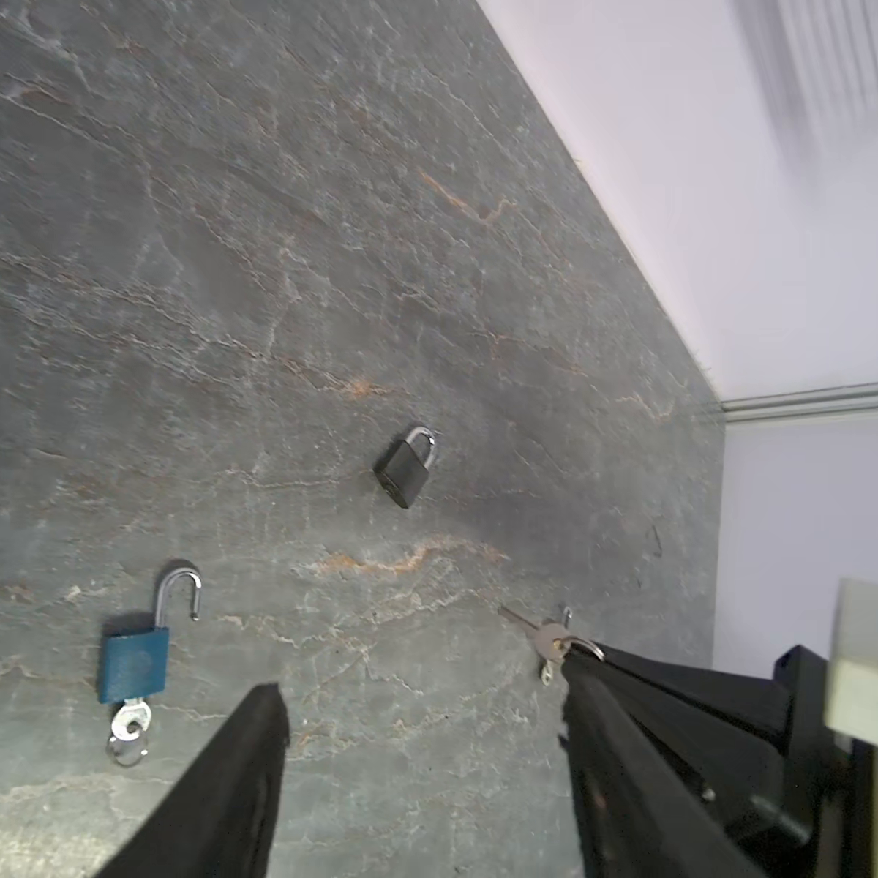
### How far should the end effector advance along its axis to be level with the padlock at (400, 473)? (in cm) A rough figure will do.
21 cm.

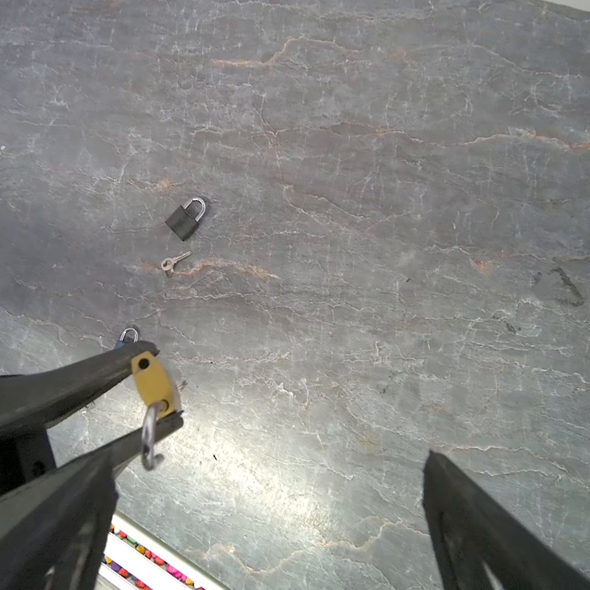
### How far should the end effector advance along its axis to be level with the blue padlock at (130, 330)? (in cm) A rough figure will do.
27 cm.

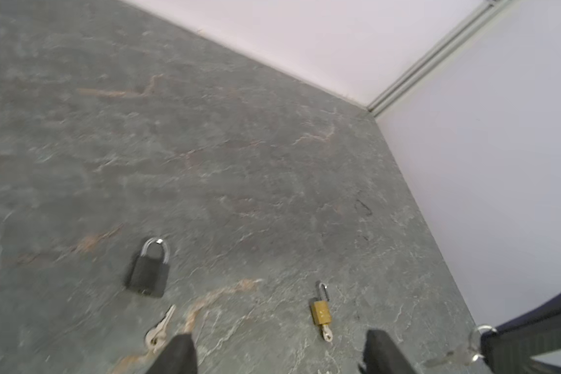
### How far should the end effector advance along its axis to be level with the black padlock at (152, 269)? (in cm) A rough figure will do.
17 cm.

